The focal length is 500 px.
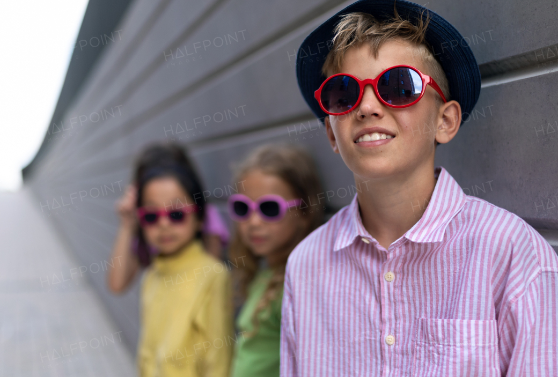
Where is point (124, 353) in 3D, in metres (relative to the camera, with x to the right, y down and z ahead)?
(-1.74, 1.86, 5.71)

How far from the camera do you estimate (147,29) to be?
199 inches

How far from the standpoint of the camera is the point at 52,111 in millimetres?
17744

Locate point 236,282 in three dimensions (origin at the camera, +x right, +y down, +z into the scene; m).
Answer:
(-0.23, 0.52, 2.75)

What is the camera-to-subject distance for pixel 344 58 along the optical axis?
131 cm

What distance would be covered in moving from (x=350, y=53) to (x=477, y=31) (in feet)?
1.59

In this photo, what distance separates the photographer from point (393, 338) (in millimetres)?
1271

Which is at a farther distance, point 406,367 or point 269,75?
point 269,75

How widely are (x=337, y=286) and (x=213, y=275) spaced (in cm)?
143

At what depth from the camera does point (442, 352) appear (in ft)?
3.87

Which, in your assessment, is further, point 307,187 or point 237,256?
point 237,256

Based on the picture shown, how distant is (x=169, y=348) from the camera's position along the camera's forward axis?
2.57 m

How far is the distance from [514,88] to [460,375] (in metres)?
0.80

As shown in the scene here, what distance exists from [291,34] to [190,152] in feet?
6.29

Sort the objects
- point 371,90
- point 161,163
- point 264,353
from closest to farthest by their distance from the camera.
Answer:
point 371,90 < point 264,353 < point 161,163

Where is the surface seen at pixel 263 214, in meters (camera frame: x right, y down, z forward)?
(-0.07, 0.11, 2.19)

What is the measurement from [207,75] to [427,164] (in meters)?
2.61

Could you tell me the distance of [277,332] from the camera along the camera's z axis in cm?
210

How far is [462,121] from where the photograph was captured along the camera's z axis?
1.51 m

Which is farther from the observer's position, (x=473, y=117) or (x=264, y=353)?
(x=264, y=353)

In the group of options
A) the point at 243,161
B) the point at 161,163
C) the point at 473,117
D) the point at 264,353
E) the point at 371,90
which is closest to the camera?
the point at 371,90

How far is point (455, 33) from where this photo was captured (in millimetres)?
1269

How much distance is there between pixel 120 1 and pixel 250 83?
397cm
